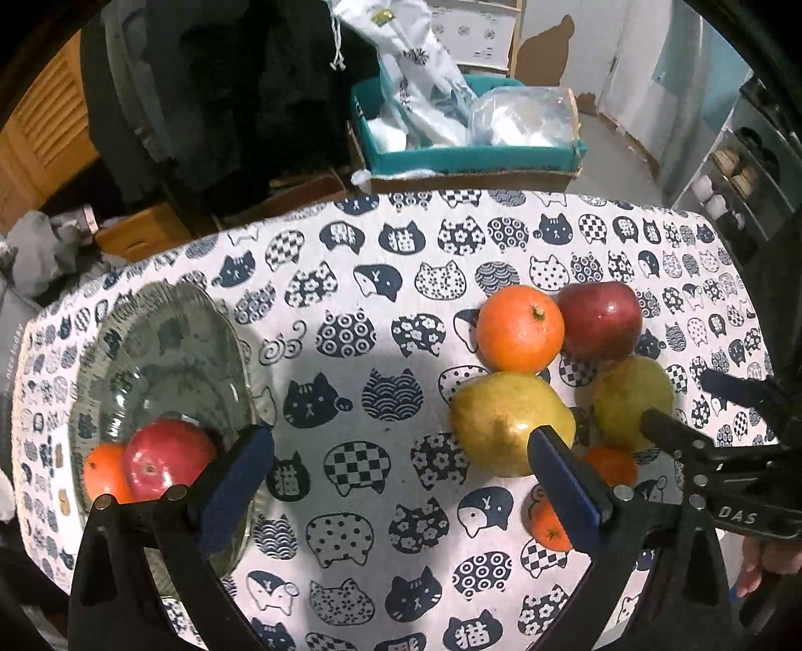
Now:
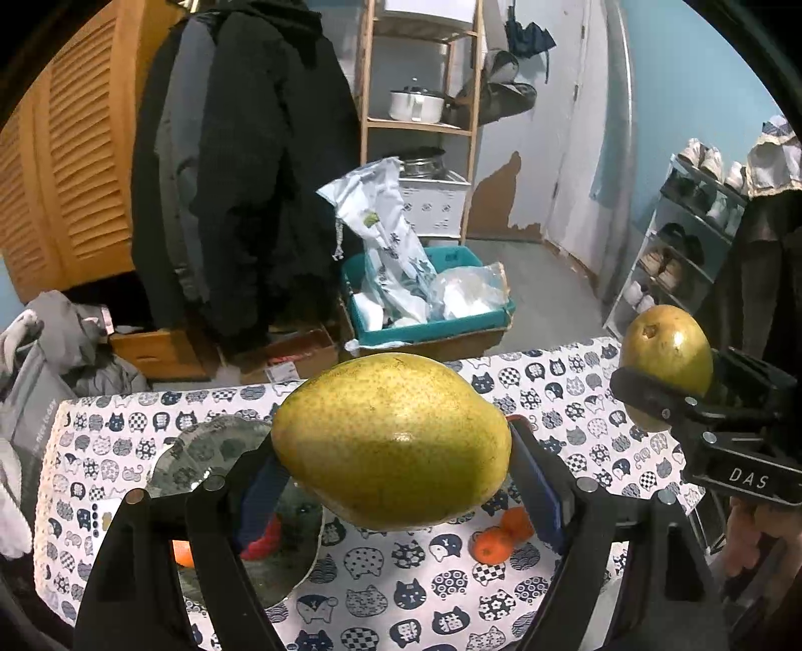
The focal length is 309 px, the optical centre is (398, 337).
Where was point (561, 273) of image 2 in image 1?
[617, 151]
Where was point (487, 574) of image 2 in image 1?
[543, 557]
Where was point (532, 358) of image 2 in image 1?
[621, 209]
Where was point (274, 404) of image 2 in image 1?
[228, 259]
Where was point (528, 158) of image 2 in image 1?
[582, 25]
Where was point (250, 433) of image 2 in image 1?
[189, 308]
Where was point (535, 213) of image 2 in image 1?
[589, 83]
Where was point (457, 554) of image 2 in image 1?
[503, 523]
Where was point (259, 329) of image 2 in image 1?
[256, 185]
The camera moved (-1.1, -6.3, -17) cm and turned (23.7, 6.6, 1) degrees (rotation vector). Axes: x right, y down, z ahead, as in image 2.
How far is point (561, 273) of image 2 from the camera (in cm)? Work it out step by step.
Same point in image 1: (617, 151)
Lens distortion: too large to triangulate
Depth by eye ≈ 159.2 cm
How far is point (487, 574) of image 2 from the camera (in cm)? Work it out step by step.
Same point in image 1: (543, 557)
Lens distortion: too large to triangulate
Depth by eye ≈ 26.2 cm
